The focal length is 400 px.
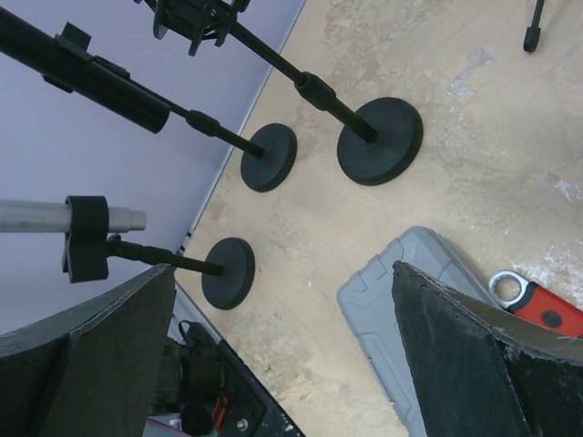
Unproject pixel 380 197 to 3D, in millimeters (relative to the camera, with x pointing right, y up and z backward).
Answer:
(102, 25, -462)

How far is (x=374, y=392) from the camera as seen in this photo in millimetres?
400

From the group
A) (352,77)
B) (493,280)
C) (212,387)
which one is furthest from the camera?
(352,77)

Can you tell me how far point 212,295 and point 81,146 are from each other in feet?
1.014

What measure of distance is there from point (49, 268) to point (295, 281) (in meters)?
0.429

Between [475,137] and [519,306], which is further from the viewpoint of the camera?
[475,137]

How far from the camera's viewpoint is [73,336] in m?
0.080

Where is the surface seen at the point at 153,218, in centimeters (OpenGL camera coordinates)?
(-25.4, 0.1, -72.1)

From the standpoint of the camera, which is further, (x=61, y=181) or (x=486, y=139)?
(x=61, y=181)

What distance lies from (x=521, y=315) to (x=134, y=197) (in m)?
0.601

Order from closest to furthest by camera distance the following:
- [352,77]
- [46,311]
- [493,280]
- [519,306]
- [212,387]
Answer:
[519,306], [493,280], [212,387], [352,77], [46,311]

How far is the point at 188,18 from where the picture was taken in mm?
224

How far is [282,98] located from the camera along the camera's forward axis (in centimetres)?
63.9

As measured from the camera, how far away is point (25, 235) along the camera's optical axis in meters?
0.605

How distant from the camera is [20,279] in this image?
0.623 meters

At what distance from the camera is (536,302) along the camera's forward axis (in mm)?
317

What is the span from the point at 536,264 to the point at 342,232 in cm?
20.7

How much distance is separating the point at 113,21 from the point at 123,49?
0.039 m

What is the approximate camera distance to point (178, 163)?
712mm

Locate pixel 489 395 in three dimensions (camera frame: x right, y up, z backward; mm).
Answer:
(41, -36, -81)

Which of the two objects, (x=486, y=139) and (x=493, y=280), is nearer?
(x=493, y=280)

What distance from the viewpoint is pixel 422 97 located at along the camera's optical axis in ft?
1.514

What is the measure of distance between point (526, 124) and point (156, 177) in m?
0.561
